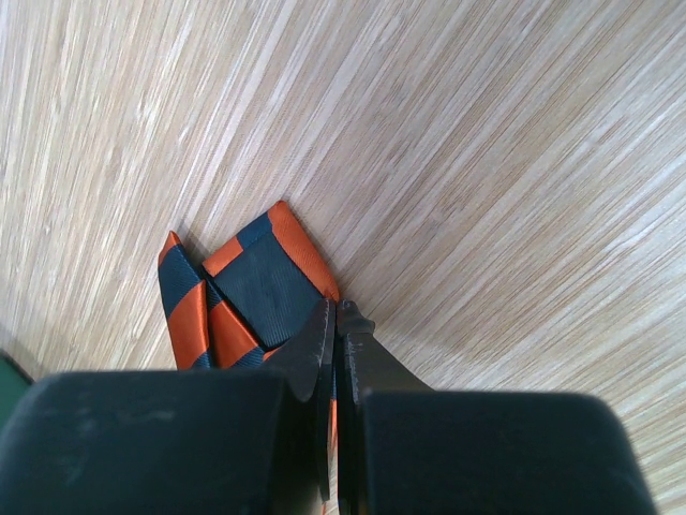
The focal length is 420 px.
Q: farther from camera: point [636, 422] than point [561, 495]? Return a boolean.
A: true
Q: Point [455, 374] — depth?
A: 141 mm
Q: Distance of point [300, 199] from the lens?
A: 147 mm
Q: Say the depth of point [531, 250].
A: 119 mm
